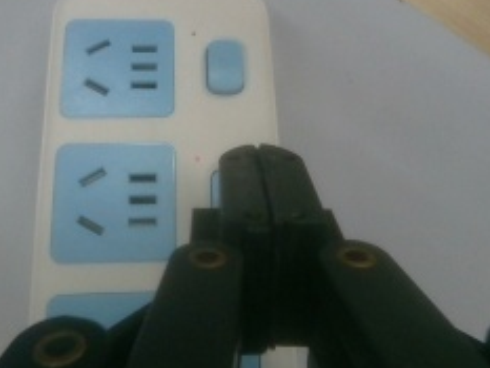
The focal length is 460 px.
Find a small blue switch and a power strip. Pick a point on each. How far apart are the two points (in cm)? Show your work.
Small blue switch: pixel (223, 64), depth ≈ 14.6 cm
Power strip: pixel (162, 89), depth ≈ 14.2 cm
Gap across the image ≈ 2.1 cm
Depth gap = 14.6 − 14.2 = 0.4 cm
Total distance = √(gap across the image² + depth gap²) = √(2.1² + 0.4²) = 2.1 cm
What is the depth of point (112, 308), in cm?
12.1
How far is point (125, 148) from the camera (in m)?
0.135
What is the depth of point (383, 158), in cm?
17.3
